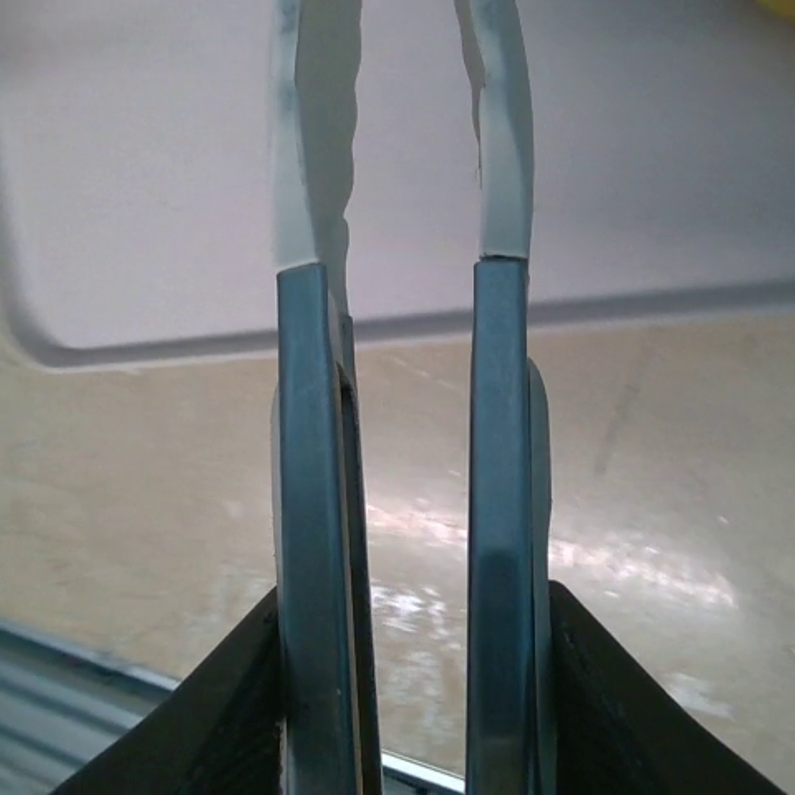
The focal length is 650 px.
fingertip-to-tray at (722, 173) lateral offset (millimeters): 84 to the right
axial distance tip to the tray (millimeters): 117
in-hand camera vertical offset from the gripper's centerline to the tray (millimeters): 45 up
